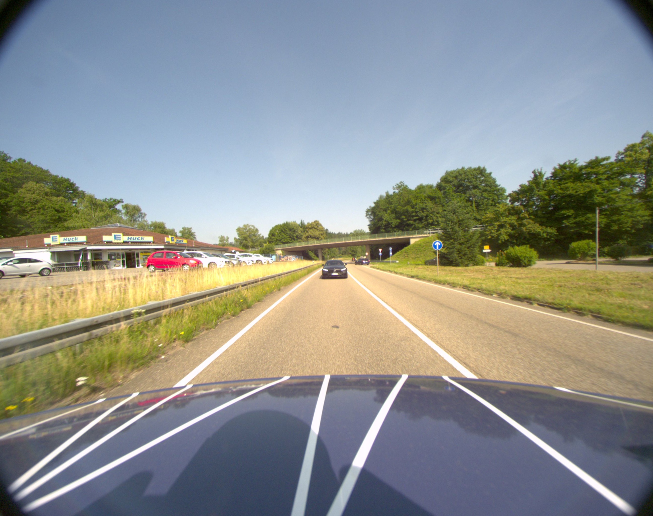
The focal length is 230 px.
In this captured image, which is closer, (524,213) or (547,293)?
(547,293)

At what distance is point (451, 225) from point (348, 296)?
20841mm

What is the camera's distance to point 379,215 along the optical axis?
247 feet

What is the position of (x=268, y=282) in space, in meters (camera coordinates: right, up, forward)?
(-2.82, -1.05, 10.84)

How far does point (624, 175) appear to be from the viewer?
32.5 m

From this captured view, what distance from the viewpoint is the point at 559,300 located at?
705 centimetres

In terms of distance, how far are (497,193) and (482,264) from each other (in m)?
42.7

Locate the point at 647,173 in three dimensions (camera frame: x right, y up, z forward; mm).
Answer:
(42645, 11524, 30552)

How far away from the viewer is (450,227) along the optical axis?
81.5ft

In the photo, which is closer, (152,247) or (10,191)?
(152,247)

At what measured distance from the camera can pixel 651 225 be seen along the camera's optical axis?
31.1 metres

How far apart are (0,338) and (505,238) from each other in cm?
4636

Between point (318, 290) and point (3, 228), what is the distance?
82.4 m

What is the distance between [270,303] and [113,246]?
31126 millimetres

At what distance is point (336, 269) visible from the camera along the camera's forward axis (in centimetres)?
1829

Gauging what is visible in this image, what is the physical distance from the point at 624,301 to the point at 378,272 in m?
17.4

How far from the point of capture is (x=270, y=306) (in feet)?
26.8

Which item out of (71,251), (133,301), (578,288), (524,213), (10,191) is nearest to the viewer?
(133,301)

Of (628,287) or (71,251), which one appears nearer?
(628,287)

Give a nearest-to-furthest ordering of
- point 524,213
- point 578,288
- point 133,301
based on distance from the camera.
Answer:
point 133,301
point 578,288
point 524,213

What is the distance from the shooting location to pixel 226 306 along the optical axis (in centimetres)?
648

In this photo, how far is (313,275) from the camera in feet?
72.6

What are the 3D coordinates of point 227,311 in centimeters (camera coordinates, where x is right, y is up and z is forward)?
(-275, -138, 629)
